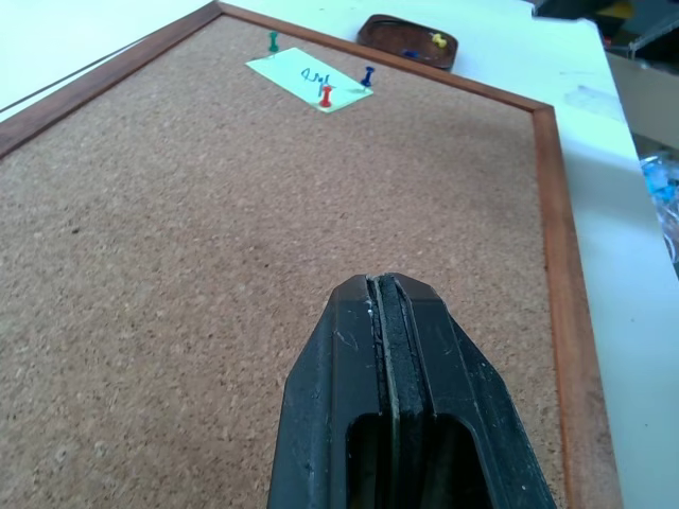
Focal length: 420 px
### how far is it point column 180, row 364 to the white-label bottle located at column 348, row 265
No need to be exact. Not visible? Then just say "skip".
skip

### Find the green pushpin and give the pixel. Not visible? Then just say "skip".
column 274, row 46

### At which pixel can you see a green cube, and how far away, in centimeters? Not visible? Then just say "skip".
skip

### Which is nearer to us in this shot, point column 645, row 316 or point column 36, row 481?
point column 36, row 481

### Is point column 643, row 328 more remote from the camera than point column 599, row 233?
no

